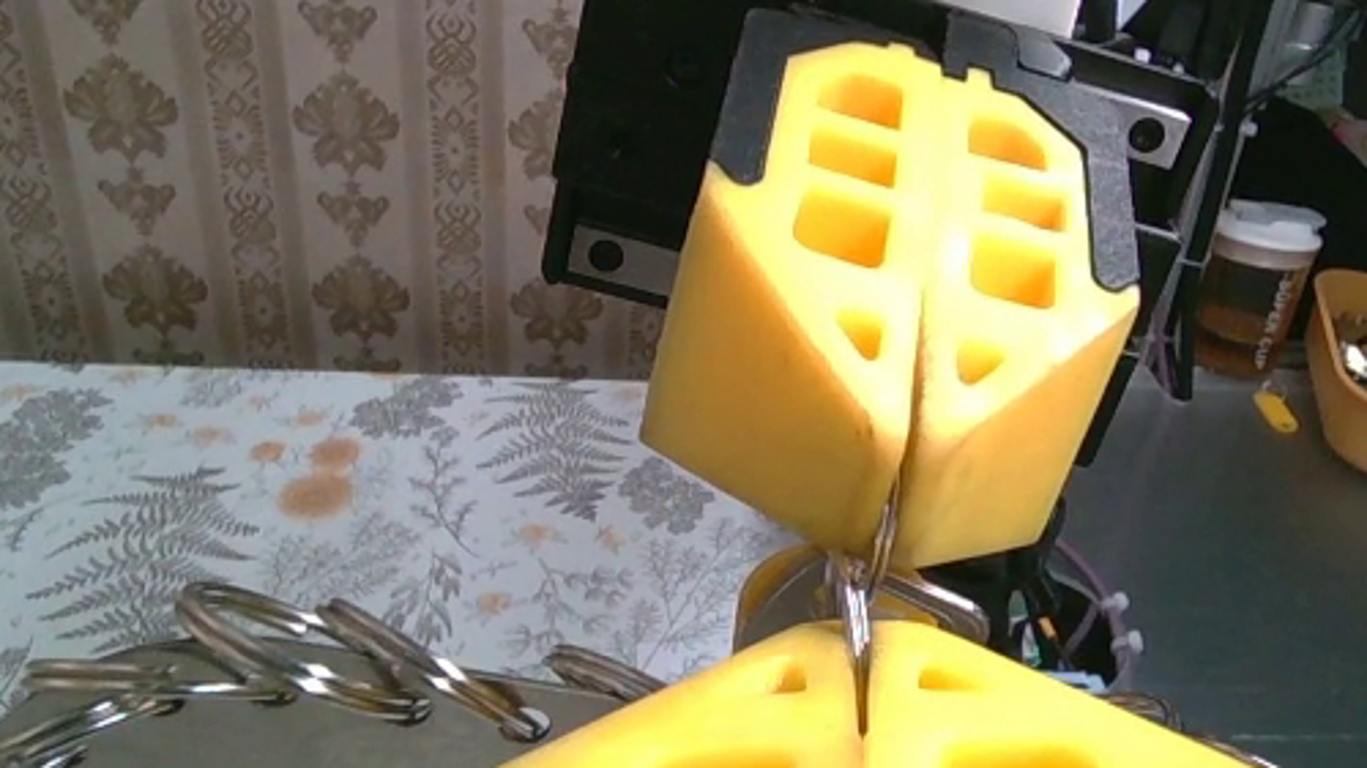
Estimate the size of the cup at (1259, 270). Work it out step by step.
True size ≈ 14.2 cm
Edge pixels: (1230, 373), (1278, 205)
Apparent size = √((1278 − 1230)² + (373 − 205)²) = 175 px
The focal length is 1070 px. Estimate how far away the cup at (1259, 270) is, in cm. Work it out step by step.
Distance = focal length × true size ÷ apparent size = 1070 × 14.2 ÷ 175 = 86.8 cm
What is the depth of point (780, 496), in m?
0.105
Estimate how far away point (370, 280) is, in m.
0.780
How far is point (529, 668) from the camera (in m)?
0.533
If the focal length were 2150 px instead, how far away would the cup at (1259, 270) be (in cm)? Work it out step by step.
Distance = focal length × true size ÷ apparent size = 2150 × 14.2 ÷ 175 = 174.5 cm
